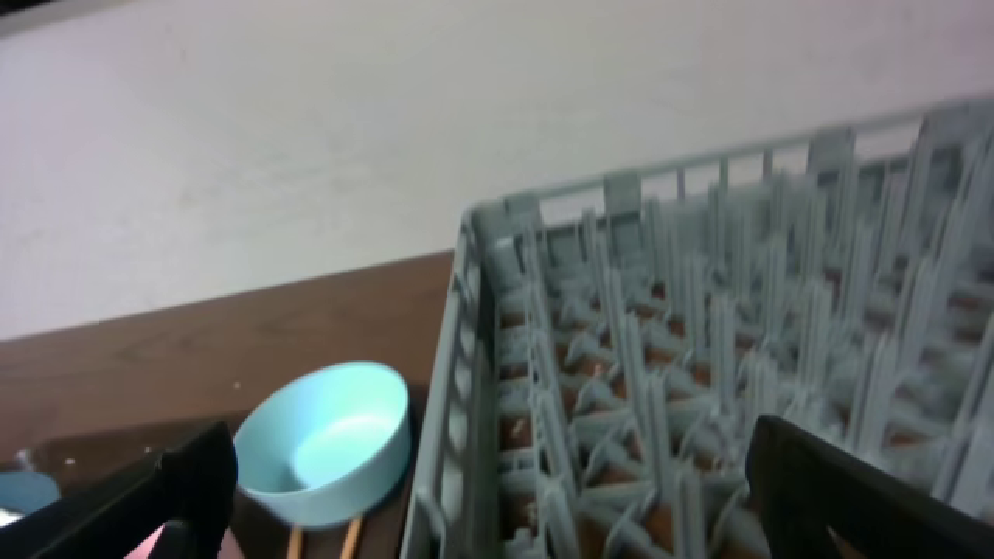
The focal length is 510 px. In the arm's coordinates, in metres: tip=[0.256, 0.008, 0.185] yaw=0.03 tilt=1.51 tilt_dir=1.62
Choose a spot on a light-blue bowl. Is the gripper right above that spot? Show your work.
Light-blue bowl: pixel (322, 440)
Going straight down, the gripper lands: below the picture
Gap right in the picture ≈ -0.177 m
Gap up in the picture ≈ 0.203 m
Picture right, in the arm's axes = (cos(yaw), sin(yaw)) = (cos(0.03), sin(0.03)) = (1.000, 0.030)
Picture up, in the arm's axes = (-sin(yaw), cos(yaw)) = (-0.030, 1.000)
Move = gap right * picture right + gap up * picture up = -0.177 * (1.000, 0.030) + 0.203 * (-0.030, 1.000) = (-0.183, 0.198) m
Target = tip + move = (0.256, 0.008) + (-0.183, 0.198) = (0.073, 0.206) m
Distance to move = sqrt((-0.183)^2 + 0.198^2) = 0.270 m
Lined up (within 0.02 m)? 0.270 >= 0.02, so no
